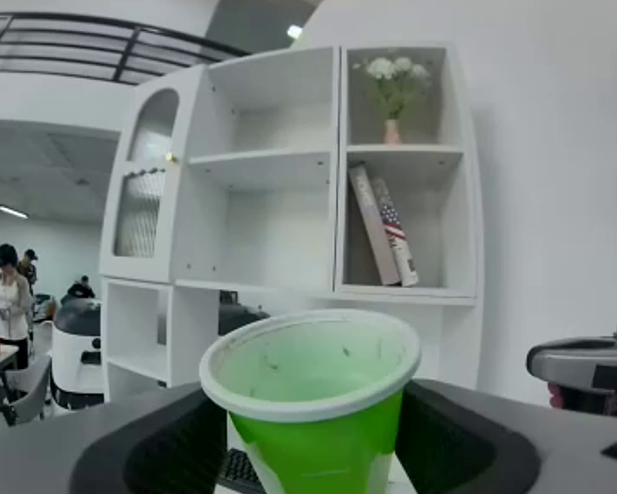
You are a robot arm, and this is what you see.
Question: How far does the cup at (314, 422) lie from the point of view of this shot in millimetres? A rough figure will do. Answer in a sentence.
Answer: It's roughly 55mm from the lens.

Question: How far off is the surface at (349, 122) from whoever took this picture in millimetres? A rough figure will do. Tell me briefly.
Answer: Looks like 573mm.

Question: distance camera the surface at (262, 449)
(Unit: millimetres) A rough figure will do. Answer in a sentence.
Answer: It's about 64mm away.

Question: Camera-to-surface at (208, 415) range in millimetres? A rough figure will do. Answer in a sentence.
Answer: That's 68mm.

